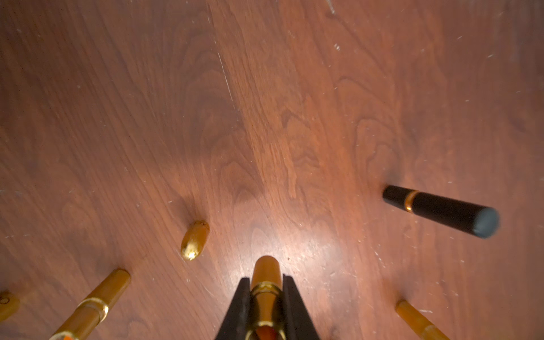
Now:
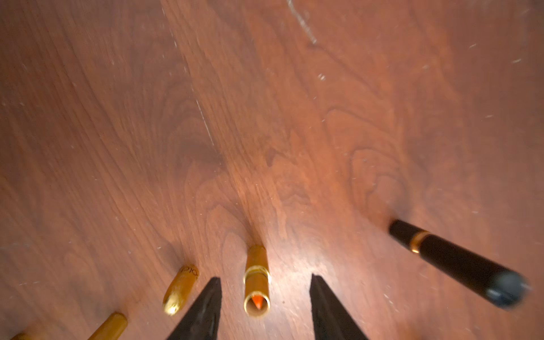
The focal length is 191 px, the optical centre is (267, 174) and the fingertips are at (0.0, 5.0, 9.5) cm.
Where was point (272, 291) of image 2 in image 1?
[278, 249]
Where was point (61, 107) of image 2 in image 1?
[67, 41]
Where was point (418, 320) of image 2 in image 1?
[400, 275]
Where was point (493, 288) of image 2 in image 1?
[476, 224]
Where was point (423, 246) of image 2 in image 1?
[415, 202]
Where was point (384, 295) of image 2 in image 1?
[375, 253]
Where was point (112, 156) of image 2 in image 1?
[125, 101]
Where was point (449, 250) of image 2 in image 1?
[438, 202]
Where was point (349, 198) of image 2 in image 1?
[352, 163]
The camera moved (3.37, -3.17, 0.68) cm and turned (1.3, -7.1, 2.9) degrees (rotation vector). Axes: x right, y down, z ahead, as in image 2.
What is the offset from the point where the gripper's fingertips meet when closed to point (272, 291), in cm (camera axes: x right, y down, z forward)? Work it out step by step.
Match in image 1: (278, 249)
Lens distortion: small
With the camera's turn undone = (278, 249) rotated by (-1.3, 7.1, -2.9) degrees = (306, 254)
Parallax in y = 254 - 291 = -37 px
Pixels from centre = 254 - 174 = 80 px
Depth = (focal length · move down - pixels from centre · move ahead) / parallax = (191 · (-3.17) - 80 · 0.68) / (-37) = (-605.47 - 54.4) / (-37) = -659.87 / (-37) = 17.8 cm
Right of the camera ≈ 0.4 cm
Down from the camera ≈ 10.2 cm
Offset = (right, down, depth) - fingertips = (0.4, 10.2, 17.8) - (0.0, 5.0, 9.5) = (0.4, 5.2, 8.3) cm
Between the fingers? no
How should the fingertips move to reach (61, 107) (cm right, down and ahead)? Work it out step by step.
Match in image 1: (67, 41)
Lens distortion: small
With the camera's turn undone = (67, 41) rotated by (-1.3, 7.1, -2.9) degrees = (108, 70)
Parallax in x = 108 - 61 = 47 px
Pixels from centre = 108 - 267 = -159 px
Depth = (focal length · move right - pixels from centre · move ahead) / parallax = (191 · 3.37 - (-159) · 0.68) / 47 = (643.67 - (-108.12)) / 47 = 751.79 / 47 = 16.0 cm
Right of the camera ≈ -17.4 cm
Down from the camera ≈ -5.3 cm
Offset = (right, down, depth) - fingertips = (-17.4, -5.3, 16.0) - (0.0, 5.0, 9.5) = (-17.4, -10.3, 6.5) cm
Between the fingers? no
